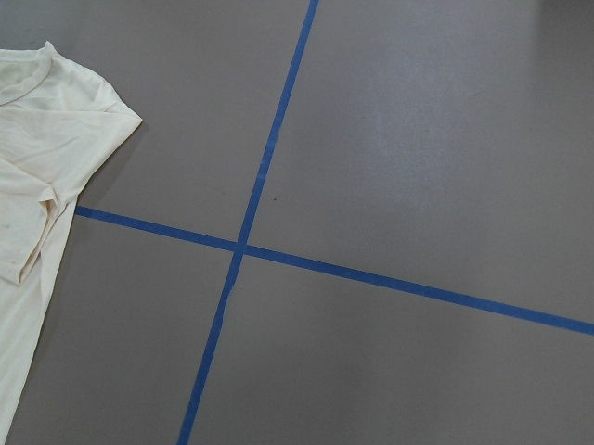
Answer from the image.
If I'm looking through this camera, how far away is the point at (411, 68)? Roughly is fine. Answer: 468 mm
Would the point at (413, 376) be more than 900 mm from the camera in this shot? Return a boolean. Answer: False
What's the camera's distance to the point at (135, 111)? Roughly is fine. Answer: 480 mm
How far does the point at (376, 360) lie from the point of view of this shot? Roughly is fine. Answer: 388 mm
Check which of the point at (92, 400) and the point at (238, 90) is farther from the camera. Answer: The point at (238, 90)
